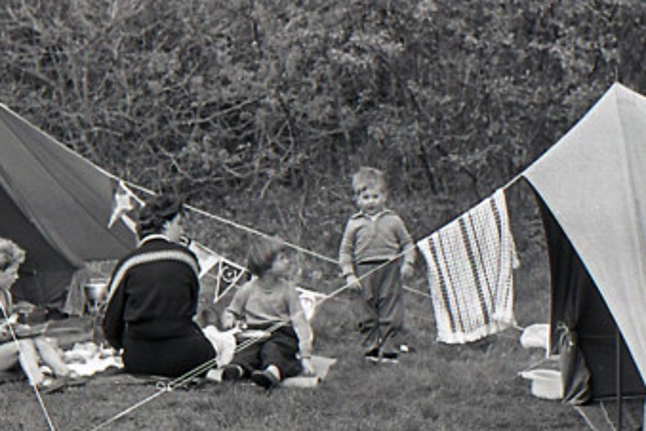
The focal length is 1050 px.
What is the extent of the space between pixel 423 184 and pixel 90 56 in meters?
3.36

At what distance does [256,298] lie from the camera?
5714 mm

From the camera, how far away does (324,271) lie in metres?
9.03

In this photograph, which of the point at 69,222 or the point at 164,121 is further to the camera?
the point at 164,121

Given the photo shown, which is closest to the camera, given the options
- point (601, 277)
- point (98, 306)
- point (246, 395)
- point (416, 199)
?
point (601, 277)

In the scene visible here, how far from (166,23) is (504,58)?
324 cm

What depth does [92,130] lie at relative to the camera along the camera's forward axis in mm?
9915

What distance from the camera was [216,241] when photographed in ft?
32.9

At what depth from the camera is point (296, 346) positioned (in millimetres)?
5637

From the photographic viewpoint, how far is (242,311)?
5787mm

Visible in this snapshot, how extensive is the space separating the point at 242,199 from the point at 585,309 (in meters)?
5.45

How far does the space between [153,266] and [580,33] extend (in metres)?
5.20

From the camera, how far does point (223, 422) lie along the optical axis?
475cm

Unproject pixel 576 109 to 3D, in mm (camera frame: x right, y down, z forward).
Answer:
(2168, -904, 8961)

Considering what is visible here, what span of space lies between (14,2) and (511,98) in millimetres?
4736

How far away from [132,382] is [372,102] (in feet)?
16.4

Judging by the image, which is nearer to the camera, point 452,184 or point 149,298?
point 149,298

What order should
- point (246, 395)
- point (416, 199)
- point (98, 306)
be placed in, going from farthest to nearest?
point (416, 199) > point (98, 306) > point (246, 395)

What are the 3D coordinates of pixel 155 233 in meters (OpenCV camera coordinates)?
(-0.88, 0.10, 5.49)

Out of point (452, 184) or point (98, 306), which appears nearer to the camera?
point (98, 306)

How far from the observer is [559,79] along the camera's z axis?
930cm

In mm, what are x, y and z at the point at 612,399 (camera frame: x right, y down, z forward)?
(1458, 926, 5222)

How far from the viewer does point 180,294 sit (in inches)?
212
